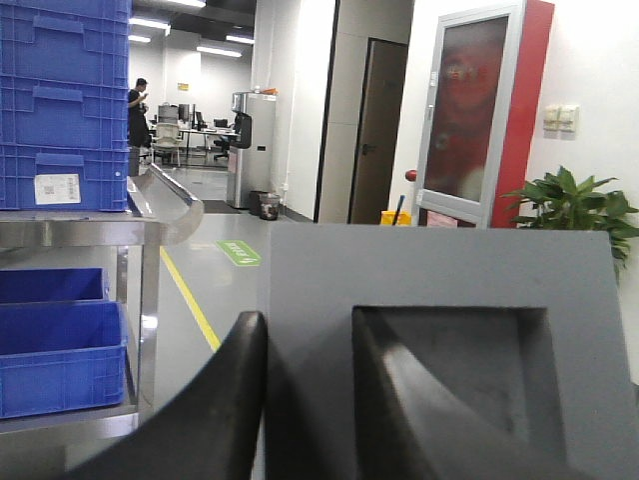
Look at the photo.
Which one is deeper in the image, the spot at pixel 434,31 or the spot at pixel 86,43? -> The spot at pixel 434,31
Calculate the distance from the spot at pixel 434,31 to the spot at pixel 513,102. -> 1.10 meters
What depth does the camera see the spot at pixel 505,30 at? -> 2.72 meters
